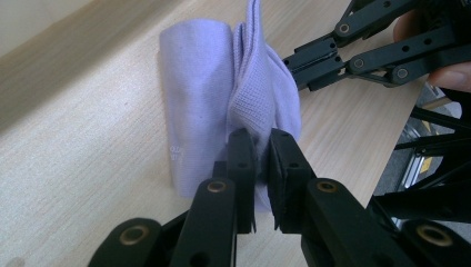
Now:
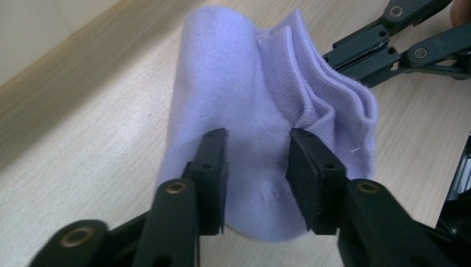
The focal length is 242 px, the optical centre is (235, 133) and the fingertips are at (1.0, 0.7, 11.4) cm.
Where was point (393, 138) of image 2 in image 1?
[339, 136]
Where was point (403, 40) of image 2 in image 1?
[356, 49]
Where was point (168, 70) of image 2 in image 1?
[144, 64]
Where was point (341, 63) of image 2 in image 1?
[298, 67]
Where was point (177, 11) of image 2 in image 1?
[154, 10]
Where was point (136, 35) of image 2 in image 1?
[115, 28]
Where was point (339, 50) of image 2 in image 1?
[298, 55]
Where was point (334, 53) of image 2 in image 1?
[295, 57]
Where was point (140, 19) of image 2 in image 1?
[120, 14]
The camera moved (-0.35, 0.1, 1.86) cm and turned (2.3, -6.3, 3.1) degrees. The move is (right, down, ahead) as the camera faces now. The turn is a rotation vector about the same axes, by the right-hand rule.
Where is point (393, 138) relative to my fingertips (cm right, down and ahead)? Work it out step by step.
In image 1: (339, 136)
Lens distortion: small, but there's too little parallax to triangulate reliably
Depth by eye ≈ 15.4 cm
Right of the camera = (x - centre x) * depth / focal length = (393 - 235) * 15.4 / 242 = 10.1 cm
Down from the camera = (y - centre y) * depth / focal length = (138 - 133) * 15.4 / 242 = 0.3 cm
From the fingertips = (right, down, depth) - fingertips = (10.1, 0.3, 15.4) - (1.0, 0.7, 11.4) = (9.1, -0.4, 4.0) cm
Between the fingers? no
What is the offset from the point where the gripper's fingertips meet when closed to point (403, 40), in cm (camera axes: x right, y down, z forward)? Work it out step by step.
In image 1: (356, 49)
Lens distortion: small, but there's too little parallax to triangulate reliably
Depth by eye ≈ 17.6 cm
Right of the camera ≈ 12.4 cm
Down from the camera ≈ -6.8 cm
From the fingertips = (right, down, depth) - fingertips = (12.4, -6.8, 17.6) - (1.0, 0.7, 11.4) = (11.4, -7.5, 6.2) cm
Between the fingers? no
